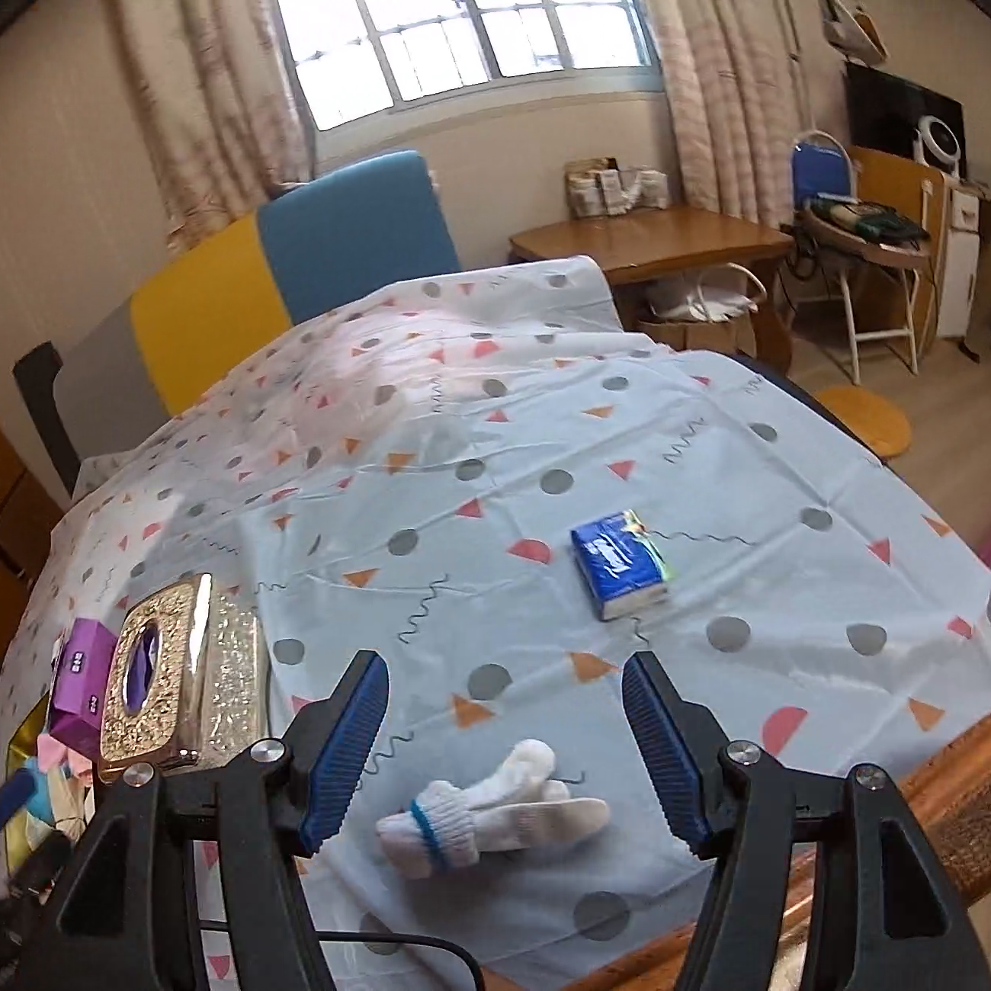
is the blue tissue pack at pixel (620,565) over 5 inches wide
No
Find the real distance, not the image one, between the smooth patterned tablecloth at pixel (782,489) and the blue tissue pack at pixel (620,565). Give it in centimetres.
roughly 17.3 centimetres
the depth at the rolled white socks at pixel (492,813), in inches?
It's roughly 8.7 inches from the lens.
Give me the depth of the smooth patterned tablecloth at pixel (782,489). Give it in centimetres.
It's roughly 35.1 centimetres from the lens.
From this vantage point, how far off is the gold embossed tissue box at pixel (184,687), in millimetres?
Somewhere near 245 millimetres.
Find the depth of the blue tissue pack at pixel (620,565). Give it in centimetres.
Looks like 31.7 centimetres.
